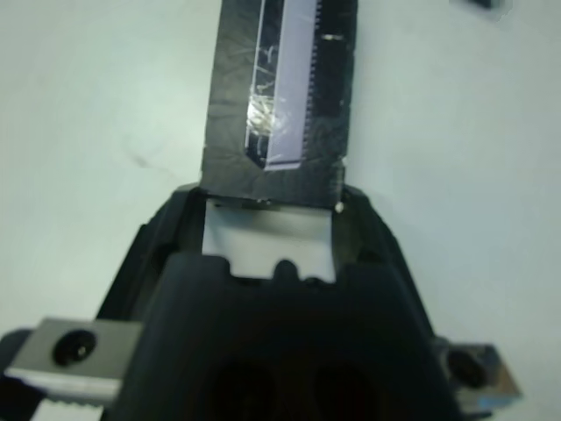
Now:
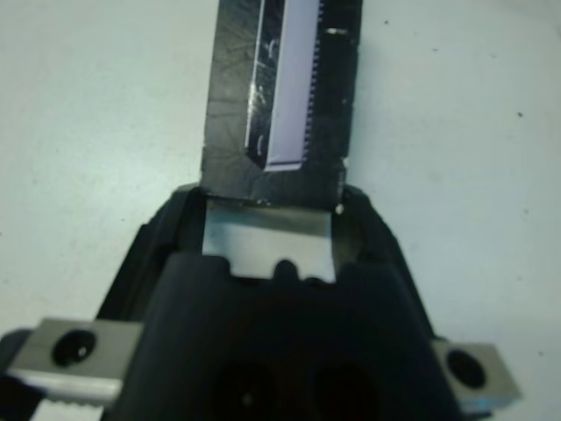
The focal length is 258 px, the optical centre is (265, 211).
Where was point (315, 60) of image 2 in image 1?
moved
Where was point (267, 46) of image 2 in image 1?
moved
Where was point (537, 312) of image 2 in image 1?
out of view
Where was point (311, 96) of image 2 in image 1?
moved
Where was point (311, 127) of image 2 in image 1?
moved
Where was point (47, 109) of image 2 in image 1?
out of view
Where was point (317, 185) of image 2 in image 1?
moved
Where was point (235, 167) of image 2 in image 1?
moved
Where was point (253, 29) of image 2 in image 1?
moved
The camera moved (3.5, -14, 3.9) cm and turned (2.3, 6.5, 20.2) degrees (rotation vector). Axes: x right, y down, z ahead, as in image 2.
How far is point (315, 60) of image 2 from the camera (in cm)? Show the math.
Same point in image 1: it moved, so can't triangulate
Estimated depth ≈ 9.8 cm
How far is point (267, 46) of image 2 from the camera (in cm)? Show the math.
Same point in image 1: it moved, so can't triangulate
Estimated depth ≈ 10.0 cm
